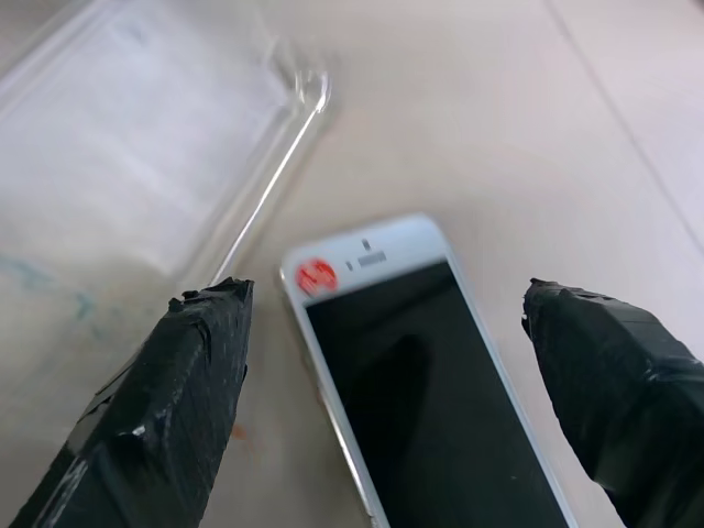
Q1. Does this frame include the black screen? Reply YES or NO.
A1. YES

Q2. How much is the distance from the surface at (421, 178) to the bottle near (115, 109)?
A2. No bottle in view

